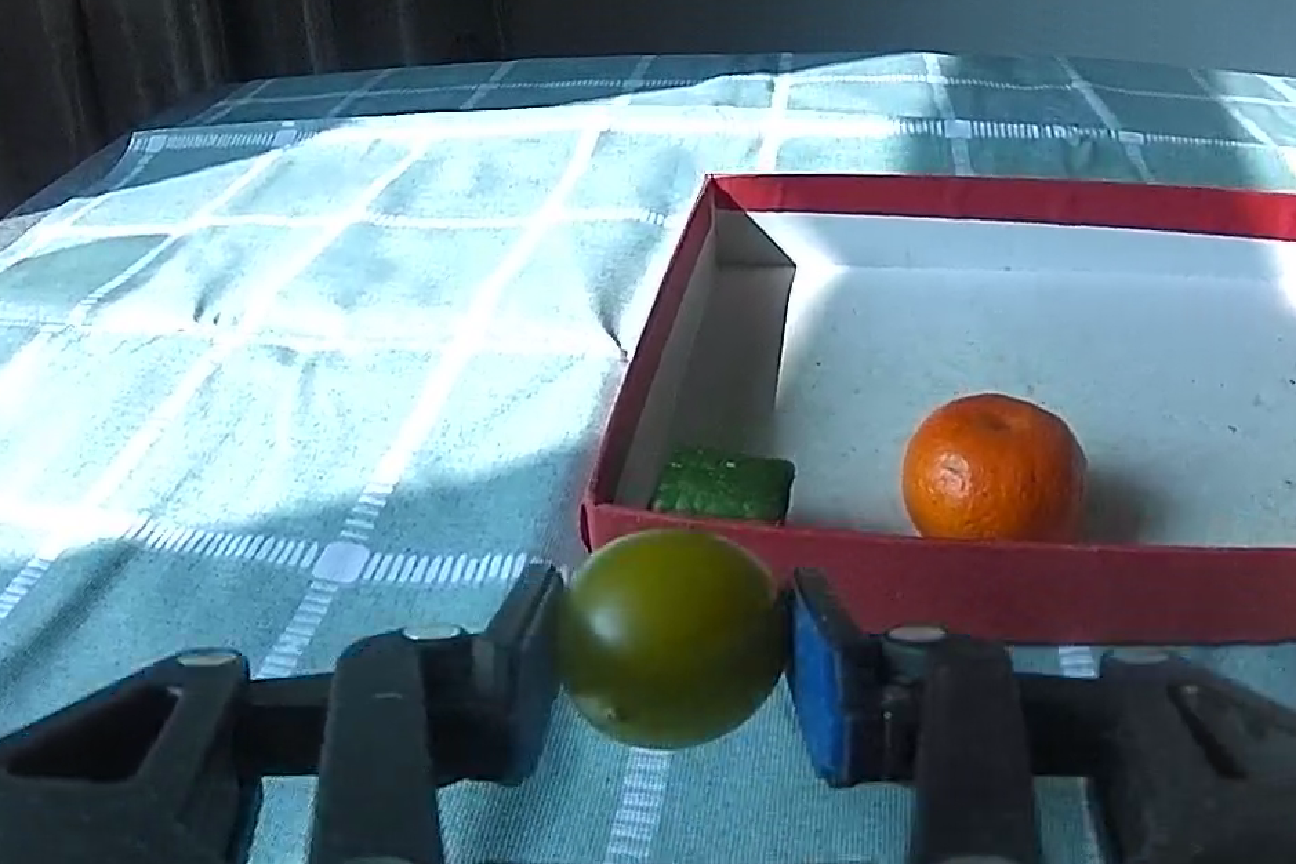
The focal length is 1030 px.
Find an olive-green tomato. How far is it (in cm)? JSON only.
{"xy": [671, 636], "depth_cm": 12.4}
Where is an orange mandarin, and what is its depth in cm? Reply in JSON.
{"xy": [994, 467], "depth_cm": 22.1}
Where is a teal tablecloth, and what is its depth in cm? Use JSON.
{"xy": [291, 347], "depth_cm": 34.6}
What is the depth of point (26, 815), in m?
0.059
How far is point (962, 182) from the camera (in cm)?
35.8
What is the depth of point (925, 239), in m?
0.364
